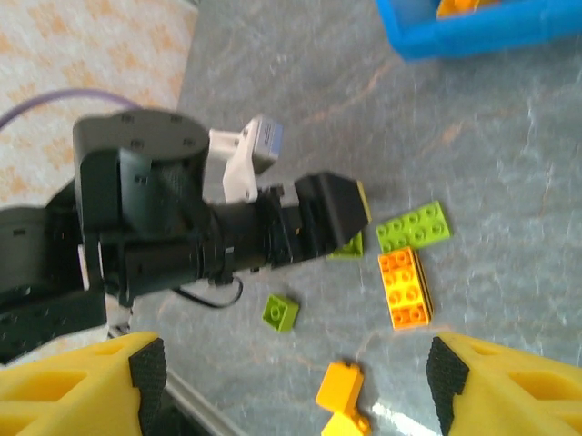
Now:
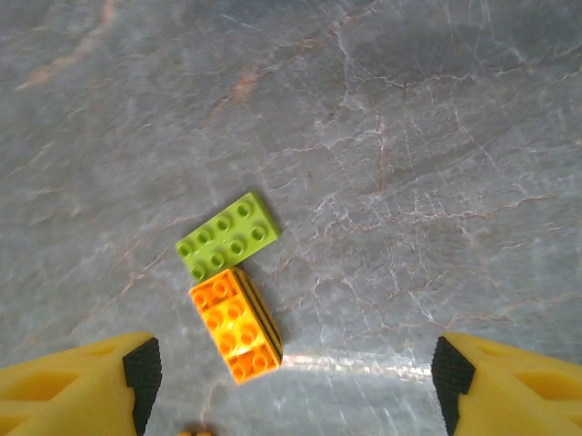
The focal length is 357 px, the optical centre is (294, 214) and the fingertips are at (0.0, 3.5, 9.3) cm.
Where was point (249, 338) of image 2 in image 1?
[412, 296]
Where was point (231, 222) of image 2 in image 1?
[418, 218]
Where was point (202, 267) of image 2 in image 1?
[390, 244]
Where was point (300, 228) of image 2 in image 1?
[468, 233]
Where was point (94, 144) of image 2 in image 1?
[339, 159]
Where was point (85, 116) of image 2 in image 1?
[339, 141]
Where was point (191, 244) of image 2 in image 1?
[386, 228]
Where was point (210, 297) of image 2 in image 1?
[391, 263]
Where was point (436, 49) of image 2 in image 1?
out of view
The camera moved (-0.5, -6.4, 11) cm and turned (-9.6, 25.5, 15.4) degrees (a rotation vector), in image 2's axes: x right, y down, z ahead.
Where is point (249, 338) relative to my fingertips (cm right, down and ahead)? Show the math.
Match in image 1: (412, 296)
Lens distortion: small
Corrected for the turn = (412, 296) rotated by (9.6, -25.5, -15.4) degrees = (258, 221)
Parallax in y = 221 - 338 = -117 px
Pixels from centre = 221 - 214 = 7 px
Depth = (focal length × move down - pixels from centre × move ahead) / parallax = (357 × (-6.4) - 7 × 11) / (-117) = (-2284.8 - 77) / (-117) = -2361.8 / (-117) = 20.2 cm
Right of the camera = (x - centre x) × depth / focal length = (249 - 294) × 20.2 / 357 = -2.5 cm
Down from the camera = (y - centre y) × depth / focal length = (338 - 214) × 20.2 / 357 = 7.0 cm
From the fingertips = (right, down, depth) - fingertips = (-2.5, 7.0, 20.2) - (0.0, 3.5, 9.3) = (-2.5, 3.5, 10.9) cm
Would the fingertips close on that exact spot? no
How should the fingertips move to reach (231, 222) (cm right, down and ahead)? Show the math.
Match in image 1: (418, 218)
Lens distortion: small
Corrected for the turn = (418, 218) rotated by (9.6, -25.5, -15.4) degrees = (245, 148)
Parallax in y = 148 - 222 = -74 px
Pixels from centre = 148 - 214 = -66 px
Depth = (focal length × move down - pixels from centre × move ahead) / parallax = (357 × (-6.4) - (-66) × 11) / (-74) = (-2284.8 - (-726)) / (-74) = -1558.8 / (-74) = 21.1 cm
Right of the camera = (x - centre x) × depth / focal length = (231 - 294) × 21.1 / 357 = -3.7 cm
Down from the camera = (y - centre y) × depth / focal length = (222 - 214) × 21.1 / 357 = 0.5 cm
From the fingertips = (right, down, depth) - fingertips = (-3.7, 0.5, 21.1) - (0.0, 3.5, 9.3) = (-3.7, -3.0, 11.8) cm
Would the fingertips close on that exact spot? no
